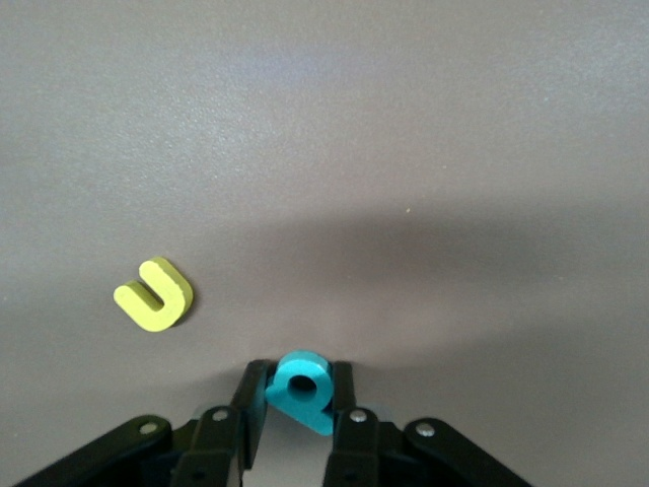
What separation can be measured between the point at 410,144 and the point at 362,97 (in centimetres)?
2.4

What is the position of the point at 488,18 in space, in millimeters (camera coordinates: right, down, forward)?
(57, -80, 138)

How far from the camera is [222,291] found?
0.510 ft

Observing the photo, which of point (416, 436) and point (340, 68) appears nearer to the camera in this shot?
point (416, 436)

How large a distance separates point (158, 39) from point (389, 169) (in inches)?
3.85

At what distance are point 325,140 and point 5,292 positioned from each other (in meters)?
0.143

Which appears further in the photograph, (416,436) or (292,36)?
(292,36)

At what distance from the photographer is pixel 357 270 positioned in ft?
0.500

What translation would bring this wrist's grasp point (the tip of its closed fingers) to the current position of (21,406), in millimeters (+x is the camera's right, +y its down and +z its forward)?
(-119, 9, 2)

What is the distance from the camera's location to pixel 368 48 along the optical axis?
14.1 centimetres

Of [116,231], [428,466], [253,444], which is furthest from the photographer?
[116,231]

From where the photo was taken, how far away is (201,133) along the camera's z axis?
0.483ft

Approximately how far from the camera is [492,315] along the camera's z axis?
153mm

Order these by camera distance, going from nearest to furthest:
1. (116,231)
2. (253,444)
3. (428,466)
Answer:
(428,466) → (253,444) → (116,231)

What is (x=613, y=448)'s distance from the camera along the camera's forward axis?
6.28 inches

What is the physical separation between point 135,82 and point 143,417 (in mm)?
117

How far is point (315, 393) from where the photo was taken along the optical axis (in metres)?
0.152

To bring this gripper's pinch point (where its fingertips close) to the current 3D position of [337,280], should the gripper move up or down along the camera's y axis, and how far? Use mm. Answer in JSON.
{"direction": "up", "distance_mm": 46}

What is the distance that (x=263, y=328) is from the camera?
15.7 centimetres

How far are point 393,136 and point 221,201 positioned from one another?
6.9 cm

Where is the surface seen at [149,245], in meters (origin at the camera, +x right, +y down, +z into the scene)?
(-0.070, 0.000, 0.154)

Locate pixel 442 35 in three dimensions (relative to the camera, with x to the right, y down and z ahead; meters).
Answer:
(0.041, -0.075, 0.140)

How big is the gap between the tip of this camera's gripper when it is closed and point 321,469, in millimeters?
36

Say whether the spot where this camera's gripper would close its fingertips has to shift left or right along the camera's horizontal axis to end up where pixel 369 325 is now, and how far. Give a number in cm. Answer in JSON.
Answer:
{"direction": "right", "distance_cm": 2.8}

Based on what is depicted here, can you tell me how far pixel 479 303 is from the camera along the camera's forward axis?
0.501ft

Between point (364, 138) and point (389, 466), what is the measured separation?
0.352 feet

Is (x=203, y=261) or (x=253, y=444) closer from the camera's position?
(x=253, y=444)
